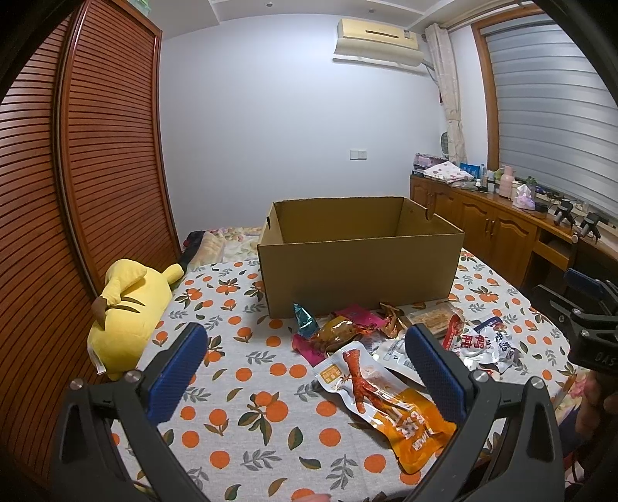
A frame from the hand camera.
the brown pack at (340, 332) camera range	0.271 metres
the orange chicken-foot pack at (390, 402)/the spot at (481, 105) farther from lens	The spot at (481, 105)
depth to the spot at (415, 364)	0.095 metres
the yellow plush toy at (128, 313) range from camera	0.423 metres
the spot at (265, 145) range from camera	1.932 metres
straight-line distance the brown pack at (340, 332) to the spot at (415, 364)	0.181 metres
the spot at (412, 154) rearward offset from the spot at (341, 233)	1.580 metres
